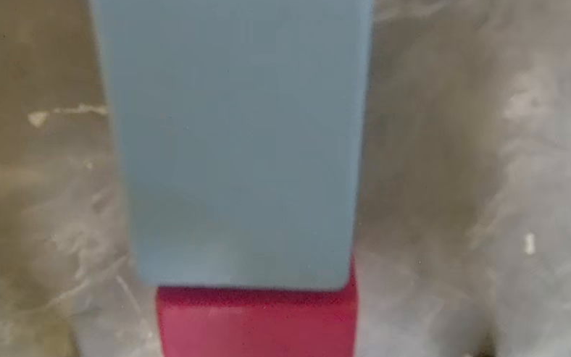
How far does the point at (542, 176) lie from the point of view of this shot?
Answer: around 7.6 cm
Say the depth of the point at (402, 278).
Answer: around 8.7 cm
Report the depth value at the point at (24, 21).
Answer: around 6.1 cm
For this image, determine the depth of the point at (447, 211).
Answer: around 8.0 cm
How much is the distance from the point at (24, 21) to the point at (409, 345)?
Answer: around 8.2 cm
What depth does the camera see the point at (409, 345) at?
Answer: around 9.6 cm
